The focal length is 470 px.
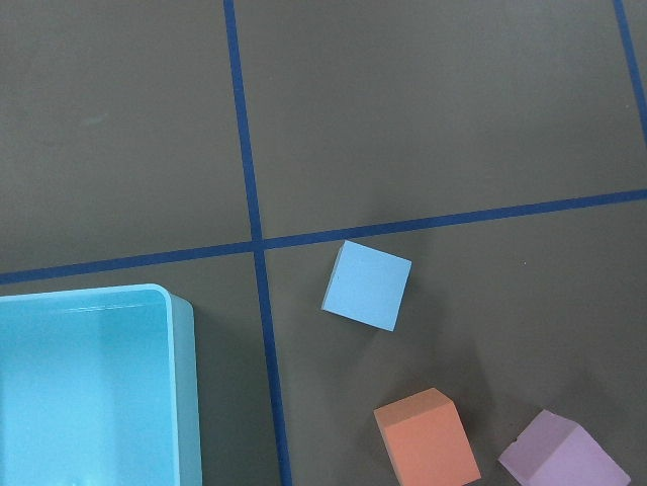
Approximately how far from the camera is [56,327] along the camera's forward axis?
0.43 m

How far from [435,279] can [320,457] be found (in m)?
0.19

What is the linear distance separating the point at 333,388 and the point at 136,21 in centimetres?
40.6

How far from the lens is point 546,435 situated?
40.0cm

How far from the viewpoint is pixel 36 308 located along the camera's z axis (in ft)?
1.37

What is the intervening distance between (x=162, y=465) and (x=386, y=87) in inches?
16.17

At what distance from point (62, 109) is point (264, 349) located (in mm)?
304

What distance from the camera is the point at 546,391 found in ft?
1.44

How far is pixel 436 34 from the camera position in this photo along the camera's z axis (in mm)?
476

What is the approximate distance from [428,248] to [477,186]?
0.08 meters

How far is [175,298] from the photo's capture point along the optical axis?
14.95 inches

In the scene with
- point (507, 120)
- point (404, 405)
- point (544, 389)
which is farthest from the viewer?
point (507, 120)

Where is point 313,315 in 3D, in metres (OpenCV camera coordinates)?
(-0.009, 0.066, 0.439)

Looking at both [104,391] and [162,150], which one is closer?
[104,391]

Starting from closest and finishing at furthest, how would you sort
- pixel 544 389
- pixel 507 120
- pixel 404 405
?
pixel 404 405 → pixel 544 389 → pixel 507 120

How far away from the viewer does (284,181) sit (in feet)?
1.49

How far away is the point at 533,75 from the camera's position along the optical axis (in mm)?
474

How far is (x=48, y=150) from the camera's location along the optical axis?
17.71 inches

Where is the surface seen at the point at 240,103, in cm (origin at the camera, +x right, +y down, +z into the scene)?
(-8.2, -13.9, 46.1)

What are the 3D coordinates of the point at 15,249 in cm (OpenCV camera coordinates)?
(-28.8, 0.4, 43.8)

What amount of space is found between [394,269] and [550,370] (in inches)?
7.51

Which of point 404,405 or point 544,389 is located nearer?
point 404,405
